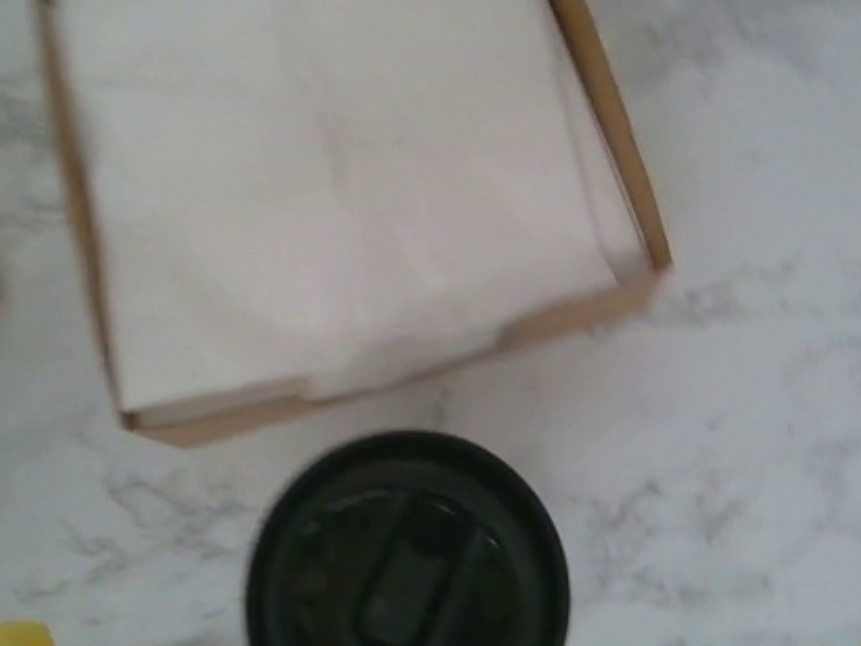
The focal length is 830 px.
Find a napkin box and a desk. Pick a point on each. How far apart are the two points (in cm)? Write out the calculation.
Napkin box: pixel (335, 139), depth ≈ 32.6 cm
Desk: pixel (795, 471), depth ≈ 33.2 cm
Difference in the image plane ≈ 22.7 cm
Depth difference = 33.2 - 32.6 = 0.6 cm
Straight-line distance = √(difference in the image plane² + depth difference²) = √(22.7² + 0.6²) = 22.7 cm
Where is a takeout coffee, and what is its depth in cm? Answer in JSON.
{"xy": [408, 598], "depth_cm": 20.9}
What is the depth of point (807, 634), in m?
0.317
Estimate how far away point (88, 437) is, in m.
0.348
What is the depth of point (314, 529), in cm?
21.7
